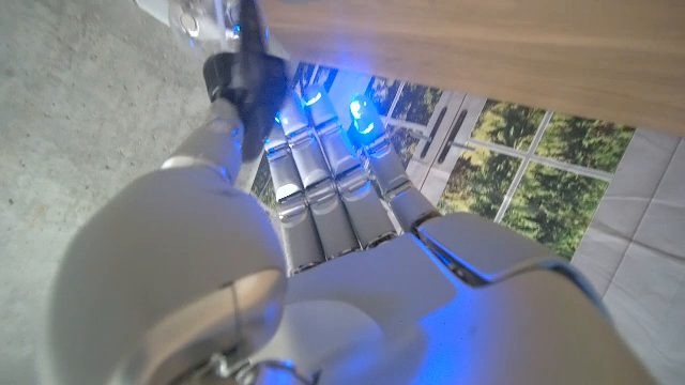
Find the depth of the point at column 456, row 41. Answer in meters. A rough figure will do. Around 0.43 m.
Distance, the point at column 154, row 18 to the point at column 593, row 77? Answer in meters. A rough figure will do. Around 0.94 m.
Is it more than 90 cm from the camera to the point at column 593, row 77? No.
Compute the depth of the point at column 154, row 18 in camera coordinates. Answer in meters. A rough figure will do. Around 0.63 m.
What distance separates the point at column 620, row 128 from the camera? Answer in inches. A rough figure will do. Around 16 in.
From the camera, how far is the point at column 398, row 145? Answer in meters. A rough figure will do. Around 0.62 m.
